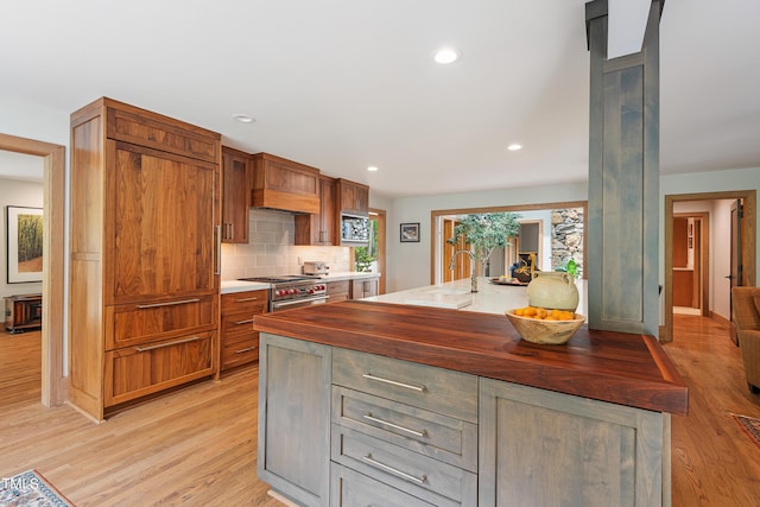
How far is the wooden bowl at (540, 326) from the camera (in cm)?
122.9
